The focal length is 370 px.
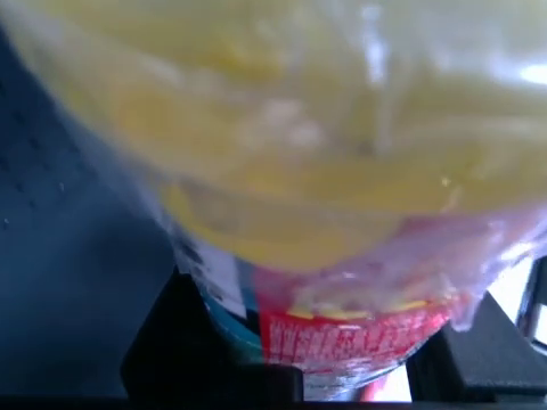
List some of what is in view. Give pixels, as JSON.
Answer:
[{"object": "chip can", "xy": [351, 136]}]

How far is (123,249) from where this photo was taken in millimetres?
325

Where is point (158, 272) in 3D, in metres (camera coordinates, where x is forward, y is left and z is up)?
(0.325, 0.099, -0.059)

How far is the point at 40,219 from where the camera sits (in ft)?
1.007

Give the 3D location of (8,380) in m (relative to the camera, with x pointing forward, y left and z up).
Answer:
(0.257, 0.183, -0.122)

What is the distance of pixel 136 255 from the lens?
0.326m

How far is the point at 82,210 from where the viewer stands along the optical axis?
12.99 inches

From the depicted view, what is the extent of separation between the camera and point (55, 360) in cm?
27.2

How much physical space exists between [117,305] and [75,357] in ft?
0.151

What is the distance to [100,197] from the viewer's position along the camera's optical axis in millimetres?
334

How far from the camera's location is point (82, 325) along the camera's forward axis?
0.951ft

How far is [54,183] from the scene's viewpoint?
30.8cm
